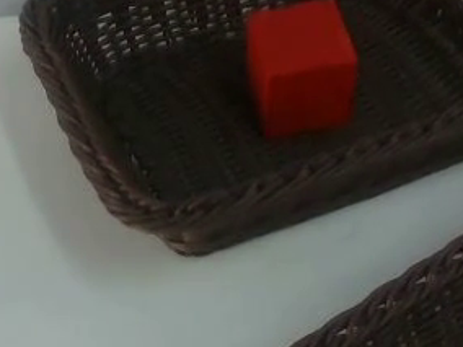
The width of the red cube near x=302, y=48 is 57 millimeters.
